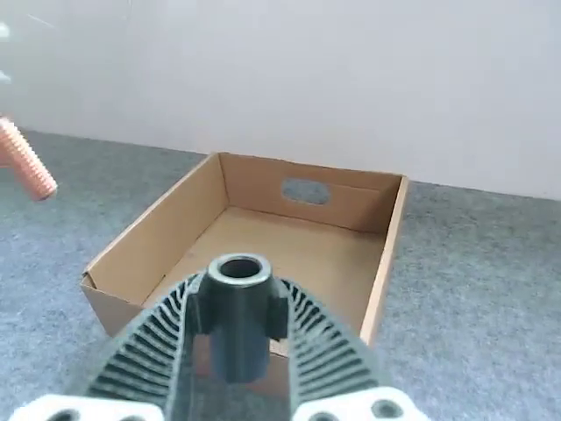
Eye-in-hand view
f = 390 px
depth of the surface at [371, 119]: 0.423 metres
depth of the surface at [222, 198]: 0.391 metres
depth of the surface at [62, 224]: 0.428 metres
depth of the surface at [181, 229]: 0.332 metres
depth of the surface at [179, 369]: 0.087 metres
